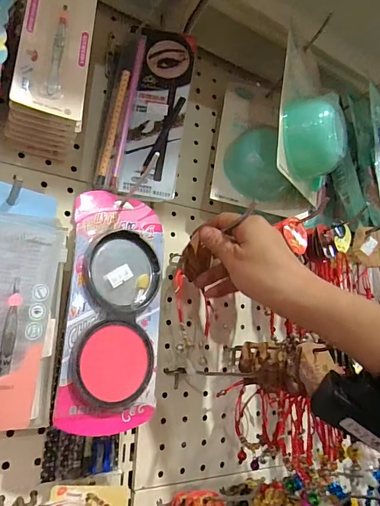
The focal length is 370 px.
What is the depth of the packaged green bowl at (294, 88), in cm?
40.4
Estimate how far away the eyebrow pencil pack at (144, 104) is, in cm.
37.5
